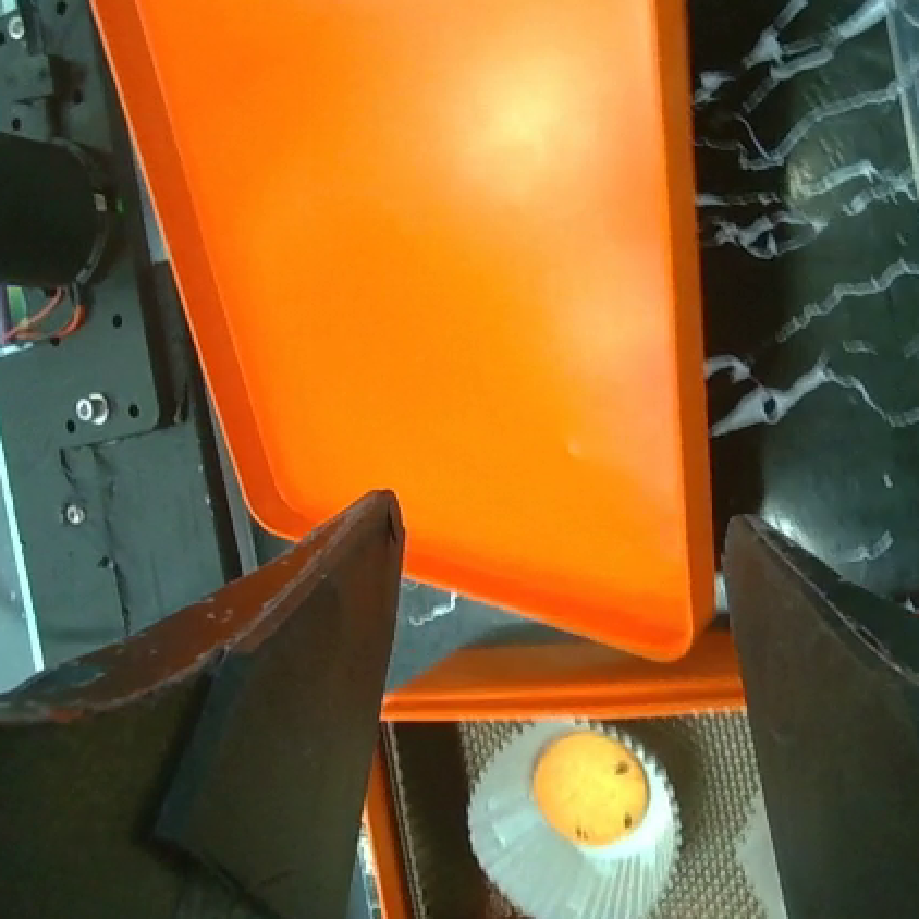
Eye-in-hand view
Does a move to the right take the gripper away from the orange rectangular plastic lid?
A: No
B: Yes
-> B
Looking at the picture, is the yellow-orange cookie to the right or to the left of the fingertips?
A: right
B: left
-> A
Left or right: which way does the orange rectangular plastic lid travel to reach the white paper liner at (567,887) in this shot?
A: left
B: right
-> B
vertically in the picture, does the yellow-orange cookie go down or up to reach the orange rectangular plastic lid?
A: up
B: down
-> A
